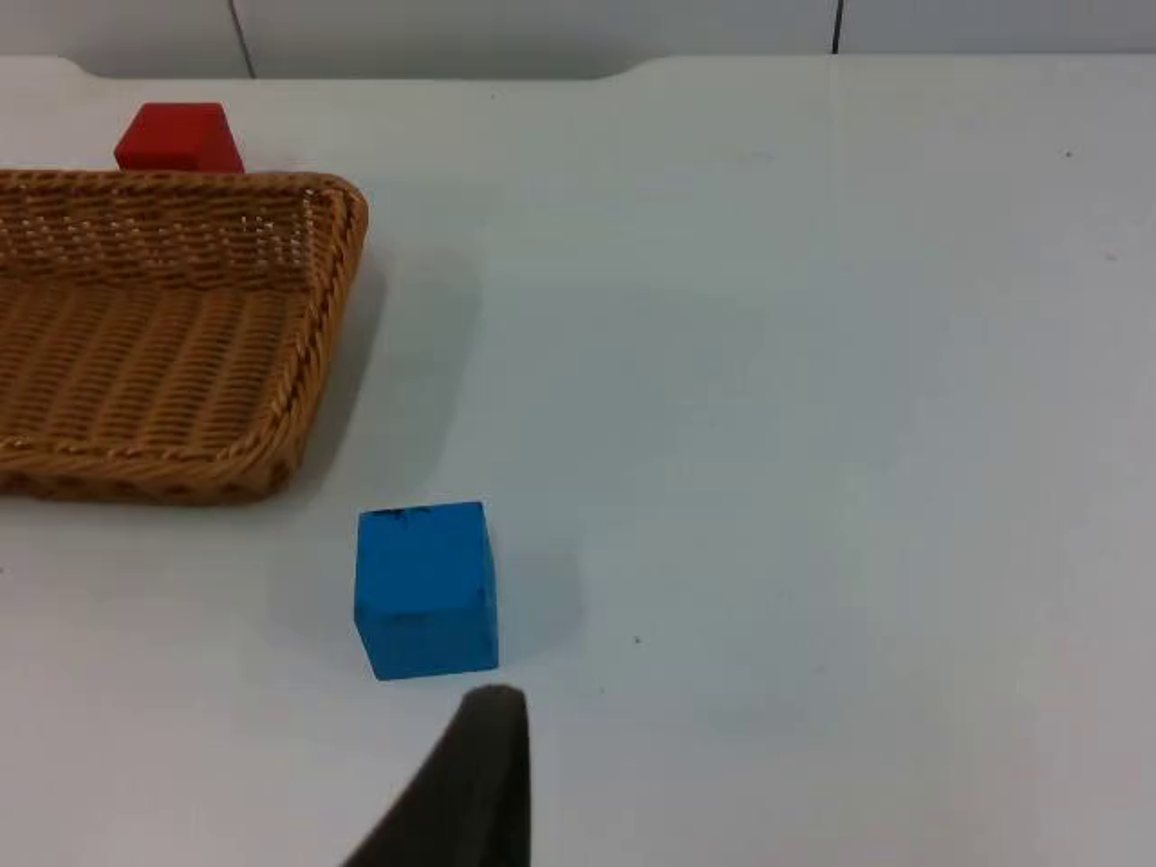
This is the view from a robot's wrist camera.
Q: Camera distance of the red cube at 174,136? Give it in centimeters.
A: 62.1 cm
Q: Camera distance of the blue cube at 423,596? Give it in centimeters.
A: 40.1 cm
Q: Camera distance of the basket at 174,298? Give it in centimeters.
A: 58.2 cm
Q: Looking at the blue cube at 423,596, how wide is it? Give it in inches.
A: 2.0 in
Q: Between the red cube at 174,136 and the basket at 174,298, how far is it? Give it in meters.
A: 0.105 m
